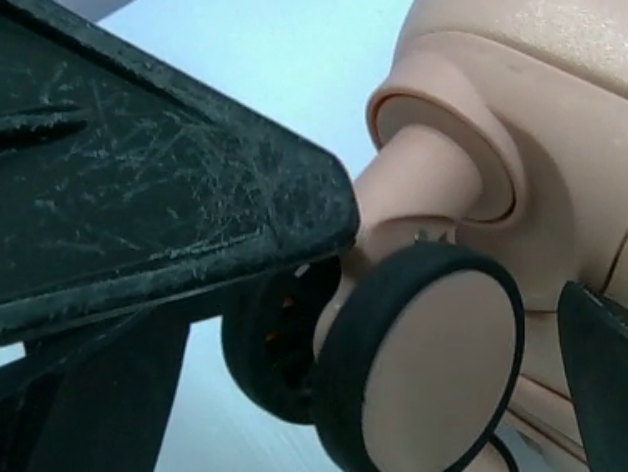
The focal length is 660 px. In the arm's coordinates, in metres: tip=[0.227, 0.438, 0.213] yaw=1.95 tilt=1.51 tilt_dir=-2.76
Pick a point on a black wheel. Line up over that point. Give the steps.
Black wheel: pixel (267, 334)
Where the gripper would land: (371, 303)
Gap right in the image: about -0.028 m
Gap up in the image: about 0.002 m
Image right, in the arm's axes = (cos(yaw), sin(yaw)) = (cos(1.95), sin(1.95)) = (-0.370, 0.929)
Image up, in the arm's axes = (-sin(yaw), cos(yaw)) = (-0.929, -0.370)
Move = gap right * image right + gap up * image up = -0.028 * (-0.370, 0.929) + 0.002 * (-0.929, -0.370) = (0.009, -0.027) m
New position = tip + move = (0.227, 0.438) + (0.009, -0.027) = (0.236, 0.411) m
Length of the move = sqrt(0.009^2 + (-0.027)^2) = 0.028 m
Lined up before the move (within 0.02 m)? 0.028 >= 0.02, so no
